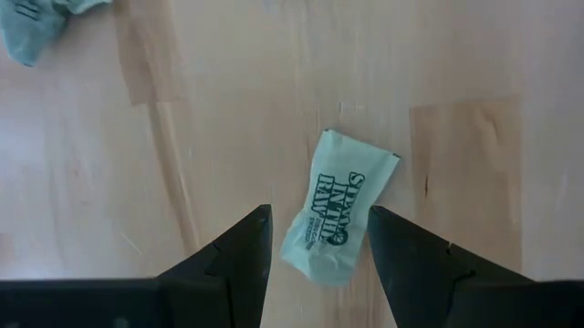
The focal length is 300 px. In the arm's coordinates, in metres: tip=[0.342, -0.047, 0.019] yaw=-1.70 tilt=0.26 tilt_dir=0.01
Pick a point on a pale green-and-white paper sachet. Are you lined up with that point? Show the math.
Pale green-and-white paper sachet: at (353, 167)
Where the gripper would land: (320, 211)
Error right in the image ≈ 0.013 m
Error up in the image ≈ 0.018 m
Image right, in the arm's axes = (cos(yaw), sin(yaw)) = (cos(-1.70), sin(-1.70)) = (-0.129, -0.992)
Image up, in the arm's axes = (-sin(yaw), cos(yaw)) = (0.992, -0.129)
Move = error right × image right + error up × image up = 0.013 × (-0.129, -0.992) + 0.018 × (0.992, -0.129) = (0.016, -0.015) m
Target = tip + move = (0.342, -0.047) + (0.016, -0.015) = (0.358, -0.062) m
Distance to move = √(0.016² + (-0.015)²) = 0.022 m
Lined up (within 0.02 m)? 0.022 ≥ 0.02, so no
